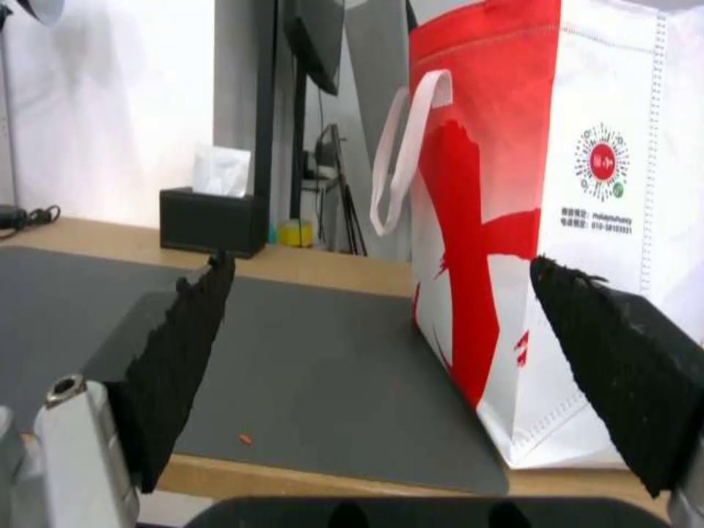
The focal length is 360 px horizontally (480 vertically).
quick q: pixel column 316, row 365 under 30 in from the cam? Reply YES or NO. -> YES
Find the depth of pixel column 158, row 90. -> Approximately 34.5 in
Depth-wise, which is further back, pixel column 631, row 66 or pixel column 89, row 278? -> Pixel column 89, row 278
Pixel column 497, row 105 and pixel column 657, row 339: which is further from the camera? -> Pixel column 497, row 105
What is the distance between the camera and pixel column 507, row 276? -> Approximately 11.1 in
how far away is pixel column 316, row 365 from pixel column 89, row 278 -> Approximately 16.6 in
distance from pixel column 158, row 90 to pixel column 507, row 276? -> Approximately 35.8 in
